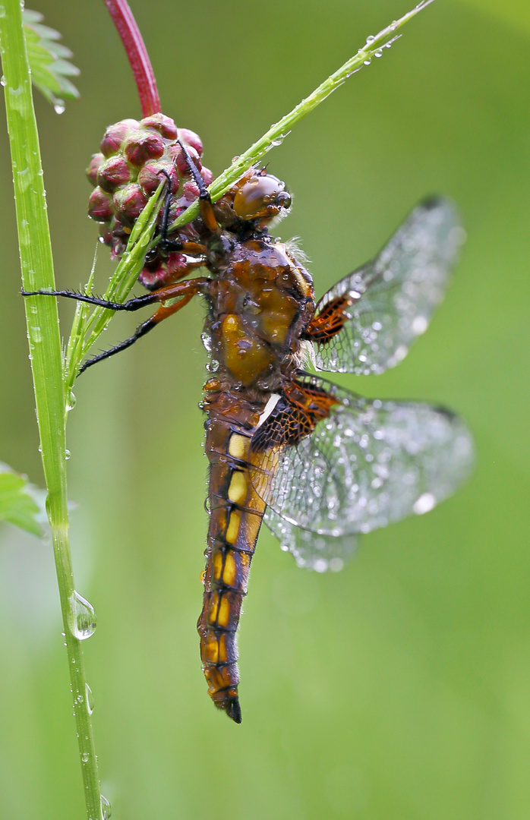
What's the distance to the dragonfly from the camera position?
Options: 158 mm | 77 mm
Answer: 77 mm
